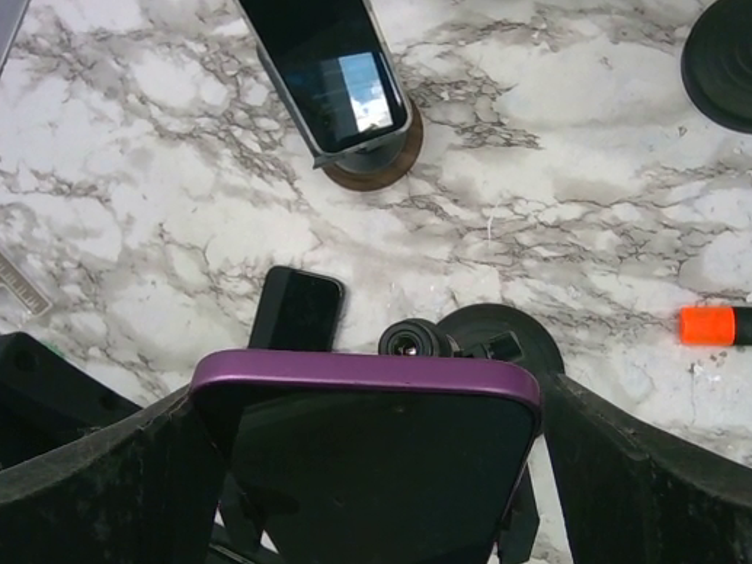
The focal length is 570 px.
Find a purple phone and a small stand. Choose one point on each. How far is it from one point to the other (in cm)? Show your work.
Purple phone: pixel (378, 464), depth ~ 13.8 cm
Small stand: pixel (371, 169), depth ~ 46.6 cm
Offset across the image ~ 15.7 cm
Depth offset = 46.6 - 13.8 = 32.8 cm
Distance = sqrt(offset across the image**2 + depth offset**2) = sqrt(15.7**2 + 32.8**2) = 36.4 cm
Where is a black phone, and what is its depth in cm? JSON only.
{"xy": [301, 303], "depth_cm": 46.7}
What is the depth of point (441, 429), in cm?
12.6
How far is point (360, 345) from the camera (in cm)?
46.2
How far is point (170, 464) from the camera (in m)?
0.109
